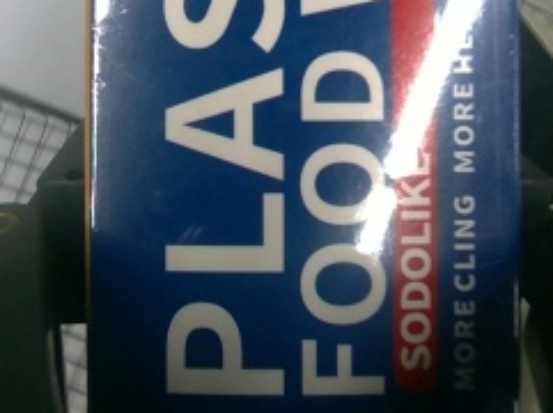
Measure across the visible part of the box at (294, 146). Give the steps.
Physical span ≈ 5.9 cm
Edges: (92, 146), (515, 146)
Span in pixels = 515 - 92 = 423 px
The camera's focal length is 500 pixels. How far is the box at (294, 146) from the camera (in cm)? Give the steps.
Distance from the camera = focal length · physical span / span in pixels = 500 · 5.9 / 423 = 7.0 cm
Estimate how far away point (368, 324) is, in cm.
6.8
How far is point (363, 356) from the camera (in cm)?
6.7
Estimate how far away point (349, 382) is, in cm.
6.7
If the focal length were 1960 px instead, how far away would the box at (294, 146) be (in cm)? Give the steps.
Distance from the camera = focal length · physical span / span in pixels = 1960 · 5.9 / 423 = 27.3 cm
